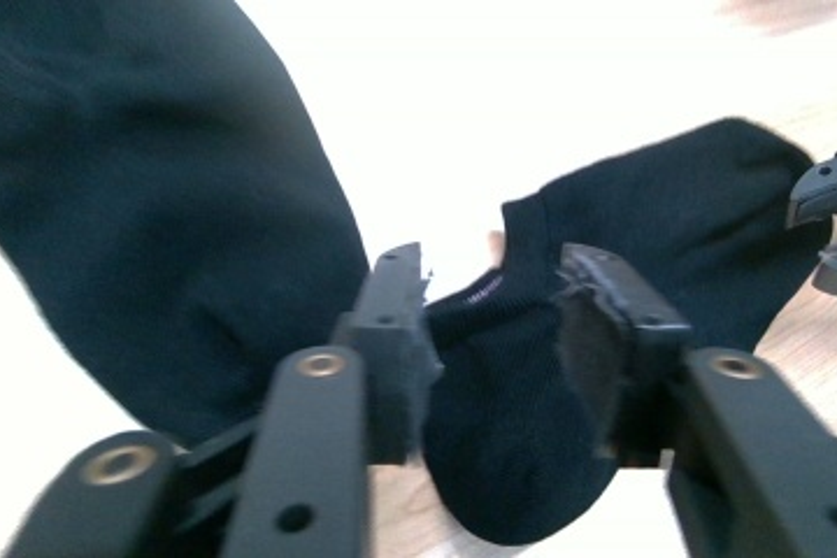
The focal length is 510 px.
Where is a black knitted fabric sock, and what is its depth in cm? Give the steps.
Pixel: (145, 180)
Edge pixels: (16, 269), (286, 75)
Apparent span = √((286 - 16)² + (269 - 75)²) = 332 px
Actual span ≈ 8.2 cm
Distance = focal length × actual span / apparent span = 510 × 8.2 / 332 = 12.6 cm
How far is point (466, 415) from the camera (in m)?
0.133
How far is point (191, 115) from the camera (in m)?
0.131
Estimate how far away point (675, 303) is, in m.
0.163
